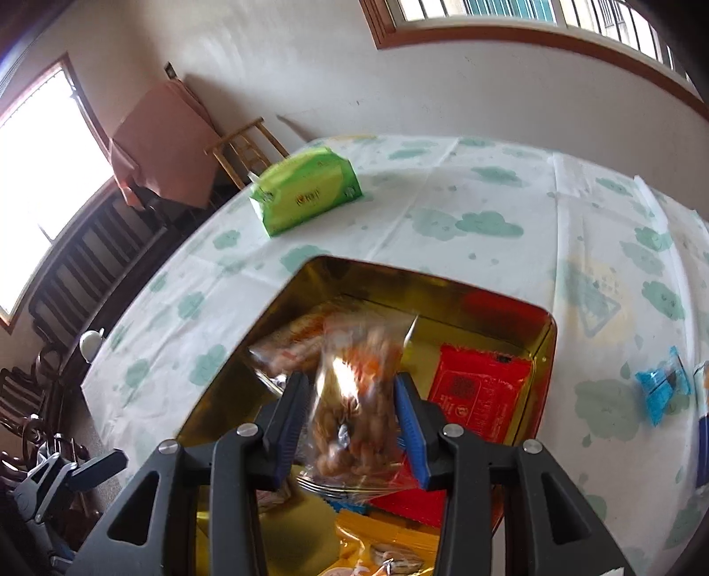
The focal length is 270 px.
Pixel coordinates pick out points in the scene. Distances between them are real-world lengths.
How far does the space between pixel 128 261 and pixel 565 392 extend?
2791 millimetres

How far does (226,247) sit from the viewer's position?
369 millimetres

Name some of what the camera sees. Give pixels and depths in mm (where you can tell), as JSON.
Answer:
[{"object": "blue snack packet", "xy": [663, 390]}, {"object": "tray", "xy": [284, 293], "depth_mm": 190}]

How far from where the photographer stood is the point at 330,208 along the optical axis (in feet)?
1.092

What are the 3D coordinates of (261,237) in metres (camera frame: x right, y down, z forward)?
(-0.120, -0.094, 0.350)

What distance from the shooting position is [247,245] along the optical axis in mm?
350

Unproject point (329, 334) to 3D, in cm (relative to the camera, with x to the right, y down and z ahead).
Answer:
(-1.0, 1.4, 13.3)

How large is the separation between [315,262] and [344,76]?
4.186ft

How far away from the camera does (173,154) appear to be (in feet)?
4.836

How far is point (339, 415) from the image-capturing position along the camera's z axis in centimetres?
10.3

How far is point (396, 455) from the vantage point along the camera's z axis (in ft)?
0.307

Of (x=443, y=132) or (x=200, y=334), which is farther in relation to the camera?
(x=443, y=132)

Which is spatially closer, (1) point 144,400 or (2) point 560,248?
(2) point 560,248

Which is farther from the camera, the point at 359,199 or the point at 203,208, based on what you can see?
the point at 203,208

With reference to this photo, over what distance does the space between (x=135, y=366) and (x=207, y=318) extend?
0.143 m

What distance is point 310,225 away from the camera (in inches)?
12.91

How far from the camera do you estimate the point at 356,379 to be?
0.108 meters

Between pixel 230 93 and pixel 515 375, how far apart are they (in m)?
2.104
